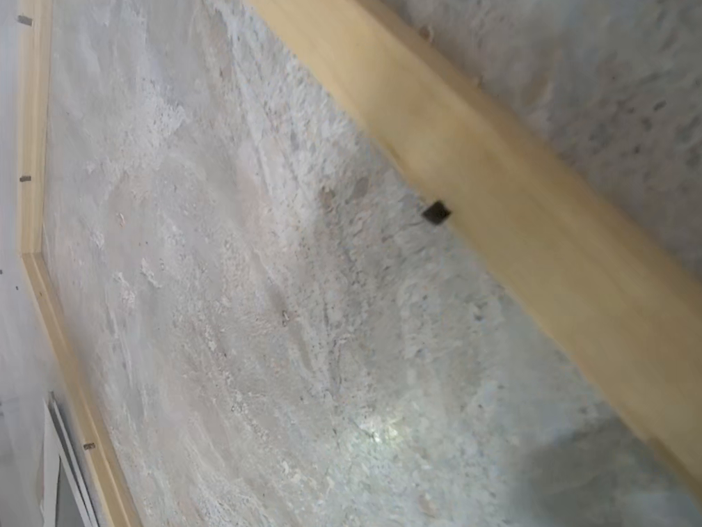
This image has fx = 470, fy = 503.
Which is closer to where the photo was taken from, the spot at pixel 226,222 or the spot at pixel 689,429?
The spot at pixel 689,429.
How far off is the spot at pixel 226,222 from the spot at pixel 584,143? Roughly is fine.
Roughly 12 centimetres.
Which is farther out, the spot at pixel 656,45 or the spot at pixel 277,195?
The spot at pixel 277,195.
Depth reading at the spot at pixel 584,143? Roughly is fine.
Roughly 9 centimetres.
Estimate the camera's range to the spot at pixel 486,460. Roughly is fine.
Roughly 11 centimetres.
